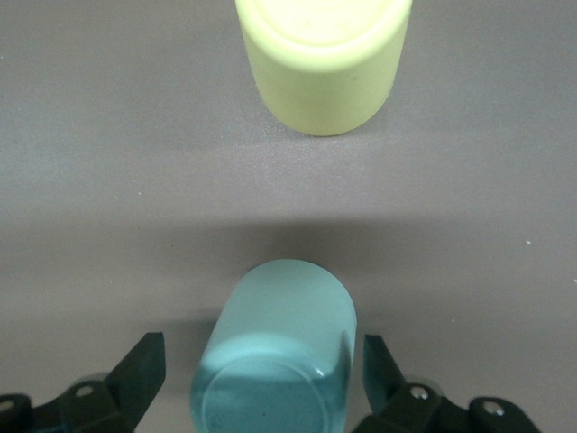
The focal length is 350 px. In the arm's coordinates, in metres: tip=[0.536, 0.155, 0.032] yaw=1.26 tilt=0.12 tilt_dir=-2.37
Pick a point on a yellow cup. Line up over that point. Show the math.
Yellow cup: pixel (323, 56)
Going straight down, the gripper lands at: (267, 344)
Error right in the picture ≈ 0.027 m
Error up in the picture ≈ 0.113 m
Picture right, in the arm's axes = (cos(yaw), sin(yaw)) = (cos(1.26), sin(1.26)) = (0.306, 0.952)
Picture up, in the arm's axes = (-sin(yaw), cos(yaw)) = (-0.952, 0.306)
Move = error right × picture right + error up × picture up = 0.027 × (0.306, 0.952) + 0.113 × (-0.952, 0.306) = (-0.099, 0.060) m
Target = tip + move = (0.536, 0.155) + (-0.099, 0.060) = (0.437, 0.215) m
Distance to move = √((-0.099)² + 0.060²) = 0.116 m
Lined up already (within 0.02 m)? 0.116 ≥ 0.02, so no
